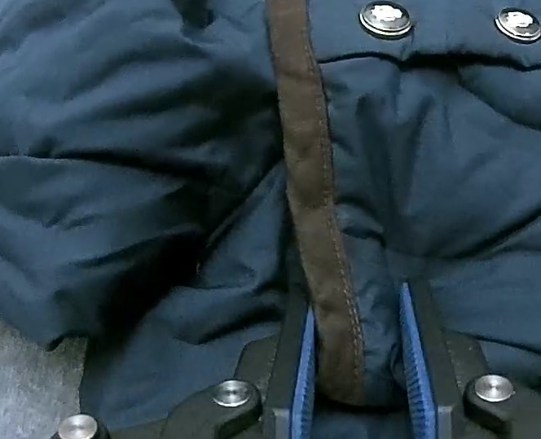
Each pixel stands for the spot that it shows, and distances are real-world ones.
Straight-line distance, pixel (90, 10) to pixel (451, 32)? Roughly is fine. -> Estimated: 0.09 meters.
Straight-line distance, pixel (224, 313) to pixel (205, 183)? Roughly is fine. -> Estimated: 0.03 meters.
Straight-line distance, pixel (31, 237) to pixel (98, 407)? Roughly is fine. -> Estimated: 0.04 meters.
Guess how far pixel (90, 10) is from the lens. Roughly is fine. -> The depth is 0.11 meters.
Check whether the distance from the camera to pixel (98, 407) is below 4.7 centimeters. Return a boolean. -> False
